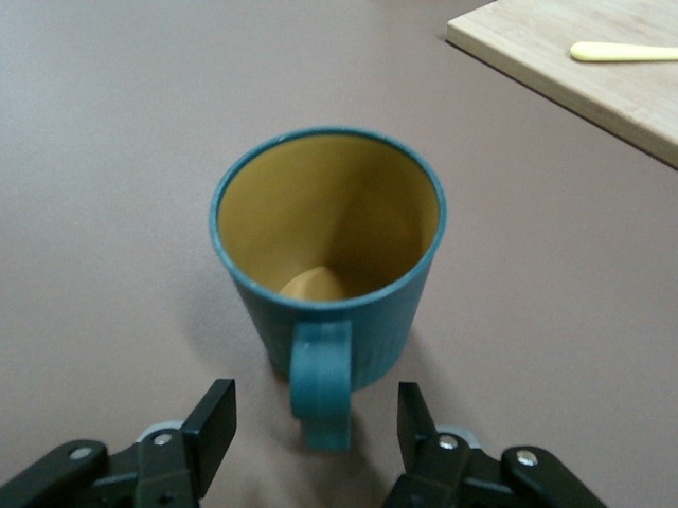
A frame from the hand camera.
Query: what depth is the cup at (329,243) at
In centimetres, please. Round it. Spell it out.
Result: twenty-two centimetres
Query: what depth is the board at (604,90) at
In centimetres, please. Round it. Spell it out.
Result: thirty-two centimetres
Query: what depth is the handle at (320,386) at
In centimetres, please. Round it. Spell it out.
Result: eleven centimetres
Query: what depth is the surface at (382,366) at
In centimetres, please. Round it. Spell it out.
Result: eighteen centimetres
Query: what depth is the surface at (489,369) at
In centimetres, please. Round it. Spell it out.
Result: twenty centimetres
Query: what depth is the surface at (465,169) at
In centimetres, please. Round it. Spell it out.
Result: twenty-nine centimetres
